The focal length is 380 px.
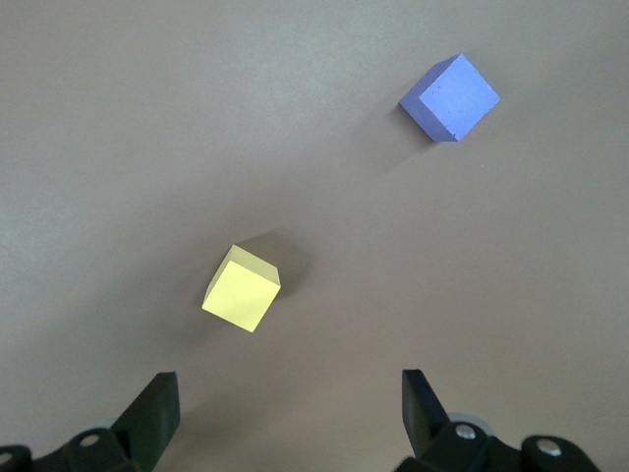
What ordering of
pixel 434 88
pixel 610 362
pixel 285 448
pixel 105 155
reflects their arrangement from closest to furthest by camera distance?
pixel 434 88 < pixel 105 155 < pixel 285 448 < pixel 610 362

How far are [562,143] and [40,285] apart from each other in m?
0.632

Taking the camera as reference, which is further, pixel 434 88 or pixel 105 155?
pixel 105 155

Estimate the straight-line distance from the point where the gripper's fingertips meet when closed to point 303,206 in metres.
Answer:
0.290

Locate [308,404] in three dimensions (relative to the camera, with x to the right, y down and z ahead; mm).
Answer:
(-12, 224, 508)

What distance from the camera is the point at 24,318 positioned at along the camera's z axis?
430 mm

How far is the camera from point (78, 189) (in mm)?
401

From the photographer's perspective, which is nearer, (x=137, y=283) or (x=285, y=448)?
(x=137, y=283)

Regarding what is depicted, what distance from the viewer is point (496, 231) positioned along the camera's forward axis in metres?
0.477

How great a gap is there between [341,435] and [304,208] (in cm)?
32.6

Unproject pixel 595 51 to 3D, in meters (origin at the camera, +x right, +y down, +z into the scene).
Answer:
(0.319, -0.213, 0.432)

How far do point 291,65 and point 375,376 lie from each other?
0.398 m

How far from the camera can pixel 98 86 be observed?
379mm

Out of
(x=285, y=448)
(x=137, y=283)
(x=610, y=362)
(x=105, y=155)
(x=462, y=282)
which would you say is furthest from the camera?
(x=610, y=362)

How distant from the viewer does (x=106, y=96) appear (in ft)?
1.253

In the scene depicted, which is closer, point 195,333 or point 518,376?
point 195,333

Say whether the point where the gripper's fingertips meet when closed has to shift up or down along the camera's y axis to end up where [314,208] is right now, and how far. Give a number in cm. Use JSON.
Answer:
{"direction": "up", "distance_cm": 9.3}

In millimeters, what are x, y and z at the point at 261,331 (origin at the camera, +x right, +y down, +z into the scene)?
(-68, 117, 472)

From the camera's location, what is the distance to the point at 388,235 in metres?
0.460

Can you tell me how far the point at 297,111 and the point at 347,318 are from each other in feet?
0.838

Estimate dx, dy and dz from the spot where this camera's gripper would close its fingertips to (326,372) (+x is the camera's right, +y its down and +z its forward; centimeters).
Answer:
(2.4, 11.7, 33.5)

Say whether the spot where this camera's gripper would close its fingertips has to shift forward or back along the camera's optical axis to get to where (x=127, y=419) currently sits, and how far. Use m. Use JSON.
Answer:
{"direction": "back", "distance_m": 0.049}

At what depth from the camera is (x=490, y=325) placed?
1.683 ft

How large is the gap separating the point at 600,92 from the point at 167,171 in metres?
0.509

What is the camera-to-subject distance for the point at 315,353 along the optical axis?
1.606ft

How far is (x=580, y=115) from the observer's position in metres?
0.451

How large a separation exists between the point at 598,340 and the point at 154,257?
0.614 m
